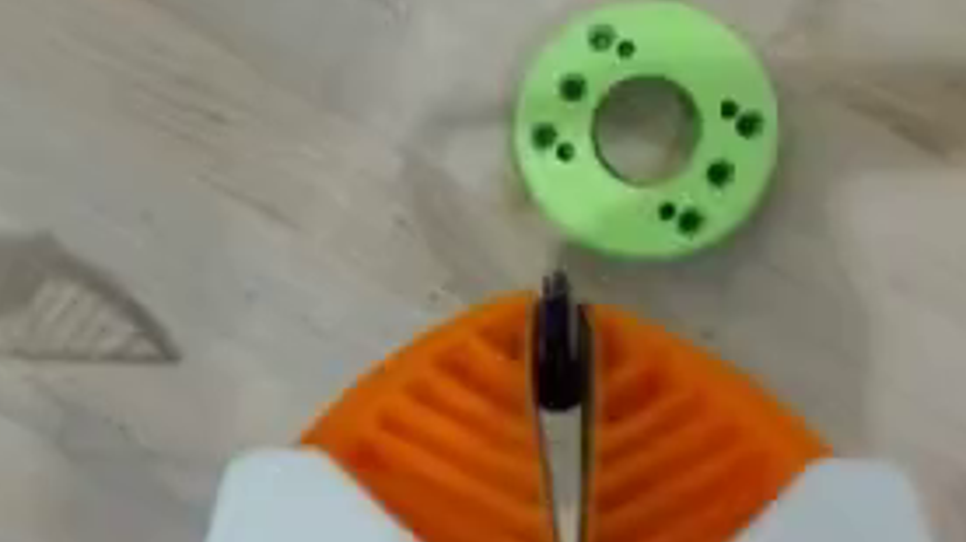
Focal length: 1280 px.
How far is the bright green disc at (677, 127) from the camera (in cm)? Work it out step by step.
Real size ≈ 8.7 cm
Opposite edges: (516, 127), (775, 127)
Size in the image = 775 - 516 = 259 px
Distance = focal length * real size / size in the image = 1280 * 8.7 / 259 = 43.0 cm
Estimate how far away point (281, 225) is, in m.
0.452
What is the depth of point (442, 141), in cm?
44.9
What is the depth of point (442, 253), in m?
0.453
